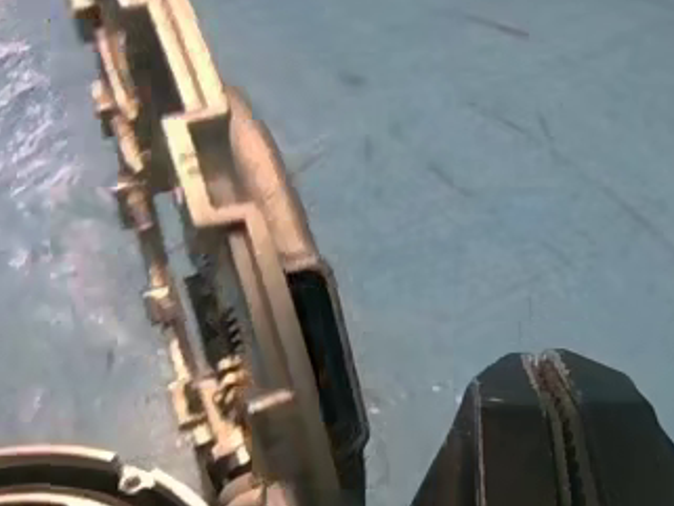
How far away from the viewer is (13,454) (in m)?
0.157

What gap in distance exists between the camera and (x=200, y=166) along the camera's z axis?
0.086 meters

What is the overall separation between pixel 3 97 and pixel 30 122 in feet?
0.081

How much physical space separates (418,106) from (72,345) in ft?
0.427

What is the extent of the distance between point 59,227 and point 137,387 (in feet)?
0.246

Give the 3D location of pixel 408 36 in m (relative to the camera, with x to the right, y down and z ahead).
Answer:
(0.027, -0.080, 0.311)

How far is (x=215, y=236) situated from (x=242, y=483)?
0.035 meters

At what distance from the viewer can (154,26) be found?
9.8cm

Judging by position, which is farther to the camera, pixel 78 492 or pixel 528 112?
pixel 528 112

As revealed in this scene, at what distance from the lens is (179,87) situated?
0.091 meters

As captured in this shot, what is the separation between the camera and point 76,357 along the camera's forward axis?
0.712 ft

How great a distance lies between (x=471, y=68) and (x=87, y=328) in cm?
15.4

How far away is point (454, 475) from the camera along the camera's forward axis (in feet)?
0.250

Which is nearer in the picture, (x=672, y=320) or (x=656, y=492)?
(x=656, y=492)

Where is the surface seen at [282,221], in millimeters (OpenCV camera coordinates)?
(-5, -3, 85)

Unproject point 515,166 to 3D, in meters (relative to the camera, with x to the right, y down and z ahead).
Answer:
(0.053, -0.026, 0.245)

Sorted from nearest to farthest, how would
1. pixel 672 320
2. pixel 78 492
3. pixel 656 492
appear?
1. pixel 656 492
2. pixel 78 492
3. pixel 672 320

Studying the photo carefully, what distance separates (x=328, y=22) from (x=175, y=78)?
25.1cm

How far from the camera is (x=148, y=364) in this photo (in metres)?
0.212

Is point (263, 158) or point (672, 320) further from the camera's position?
point (672, 320)

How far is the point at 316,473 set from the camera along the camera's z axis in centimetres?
7.3

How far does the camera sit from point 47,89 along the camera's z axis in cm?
32.6

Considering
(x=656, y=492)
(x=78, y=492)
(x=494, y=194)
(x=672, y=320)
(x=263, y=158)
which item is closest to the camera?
(x=656, y=492)
